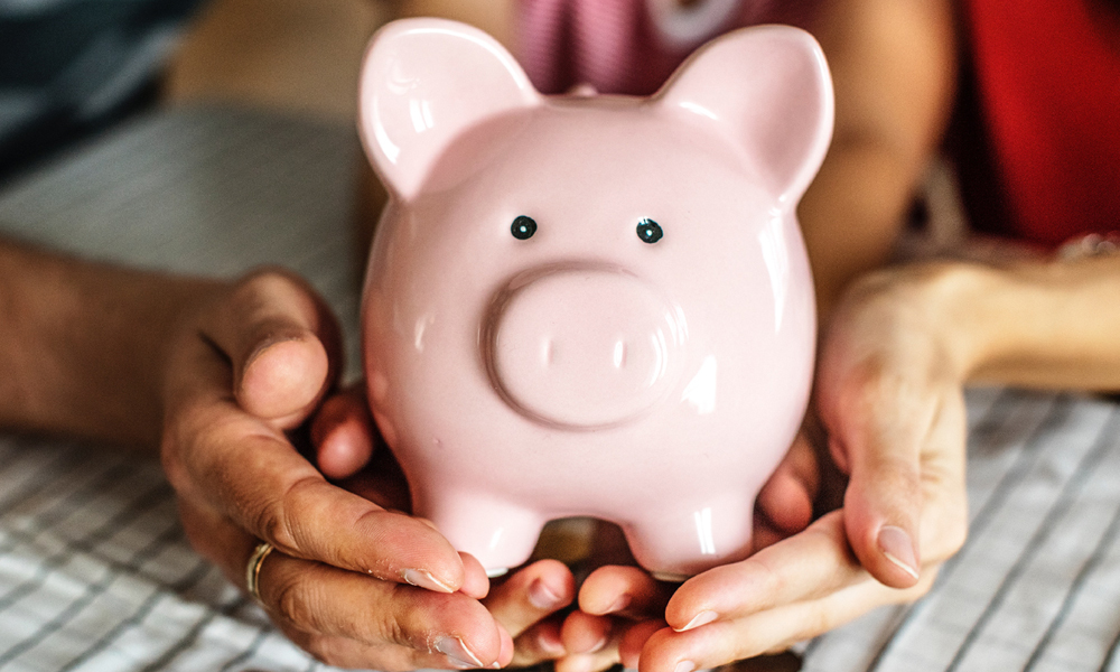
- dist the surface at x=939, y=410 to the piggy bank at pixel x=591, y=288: 0.146 metres
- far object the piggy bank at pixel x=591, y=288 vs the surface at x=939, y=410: the surface at x=939, y=410
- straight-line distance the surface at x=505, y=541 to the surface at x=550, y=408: 0.055 metres
